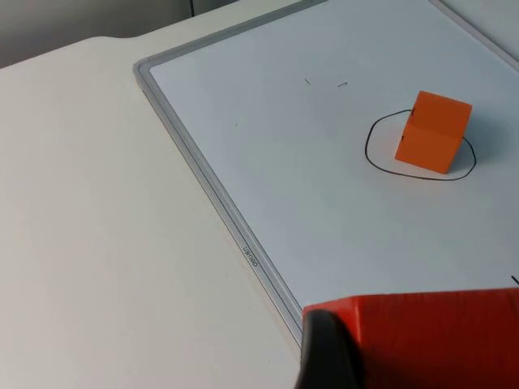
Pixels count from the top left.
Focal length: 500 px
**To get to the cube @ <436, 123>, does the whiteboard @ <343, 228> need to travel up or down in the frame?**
Up.

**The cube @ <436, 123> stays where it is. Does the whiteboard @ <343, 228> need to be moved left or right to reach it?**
Right.

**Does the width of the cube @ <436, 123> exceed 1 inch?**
Yes.

